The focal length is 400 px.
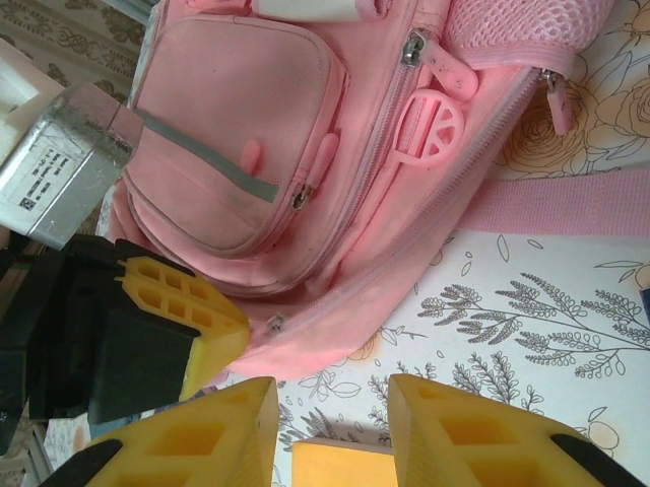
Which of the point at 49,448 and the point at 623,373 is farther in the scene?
the point at 49,448

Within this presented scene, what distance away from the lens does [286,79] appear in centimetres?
22.5

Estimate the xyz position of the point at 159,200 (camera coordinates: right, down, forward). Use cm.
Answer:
(-12.5, -3.2, 29.4)

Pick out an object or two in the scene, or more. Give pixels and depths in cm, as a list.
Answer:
- pink strap (569, 208): 16.5 cm

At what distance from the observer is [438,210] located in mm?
170

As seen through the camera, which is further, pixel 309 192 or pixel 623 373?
pixel 309 192

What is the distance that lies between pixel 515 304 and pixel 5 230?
0.209m

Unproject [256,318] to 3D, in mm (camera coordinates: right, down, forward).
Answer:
(-41, 43, 230)

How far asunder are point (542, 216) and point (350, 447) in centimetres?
14.5

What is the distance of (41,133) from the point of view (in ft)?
0.356

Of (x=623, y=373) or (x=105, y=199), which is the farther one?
(x=105, y=199)

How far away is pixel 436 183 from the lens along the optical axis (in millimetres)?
169

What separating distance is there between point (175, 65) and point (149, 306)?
0.769 ft

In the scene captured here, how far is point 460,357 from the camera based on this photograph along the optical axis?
0.606ft

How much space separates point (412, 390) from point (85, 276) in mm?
131

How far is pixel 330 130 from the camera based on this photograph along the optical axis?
0.215 metres

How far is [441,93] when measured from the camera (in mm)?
173

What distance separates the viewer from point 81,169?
4.63 inches
